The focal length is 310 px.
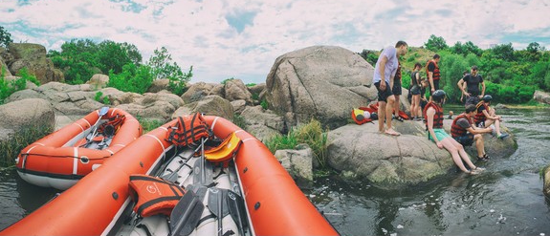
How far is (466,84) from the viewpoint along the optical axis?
806 centimetres

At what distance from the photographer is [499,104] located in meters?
20.7

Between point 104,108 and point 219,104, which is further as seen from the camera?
point 219,104

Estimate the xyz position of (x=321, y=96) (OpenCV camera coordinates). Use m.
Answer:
(1.19, -0.53, 7.94)

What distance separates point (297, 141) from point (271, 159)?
2.48 m

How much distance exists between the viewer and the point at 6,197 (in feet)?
14.6

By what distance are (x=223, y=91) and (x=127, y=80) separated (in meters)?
6.55

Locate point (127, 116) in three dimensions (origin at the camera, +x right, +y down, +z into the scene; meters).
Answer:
(-3.20, -0.04, 6.90)

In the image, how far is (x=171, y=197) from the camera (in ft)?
9.07

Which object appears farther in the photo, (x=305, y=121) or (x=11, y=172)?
(x=305, y=121)

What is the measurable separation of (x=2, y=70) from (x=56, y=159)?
1093 centimetres

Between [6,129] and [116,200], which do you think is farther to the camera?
[6,129]

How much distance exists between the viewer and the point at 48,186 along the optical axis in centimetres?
460

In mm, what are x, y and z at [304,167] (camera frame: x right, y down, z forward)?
(496, 830, 5229)

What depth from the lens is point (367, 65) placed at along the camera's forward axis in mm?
8926

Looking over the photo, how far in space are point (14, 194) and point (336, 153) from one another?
16.3ft

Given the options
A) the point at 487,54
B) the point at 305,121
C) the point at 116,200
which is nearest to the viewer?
the point at 116,200

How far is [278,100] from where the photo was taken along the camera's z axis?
29.4ft

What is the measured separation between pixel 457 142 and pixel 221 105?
19.8ft

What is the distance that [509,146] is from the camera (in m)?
6.56

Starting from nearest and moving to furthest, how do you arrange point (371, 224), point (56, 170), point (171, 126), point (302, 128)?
point (371, 224), point (56, 170), point (171, 126), point (302, 128)

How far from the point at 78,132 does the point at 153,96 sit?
511cm

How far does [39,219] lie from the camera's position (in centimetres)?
221
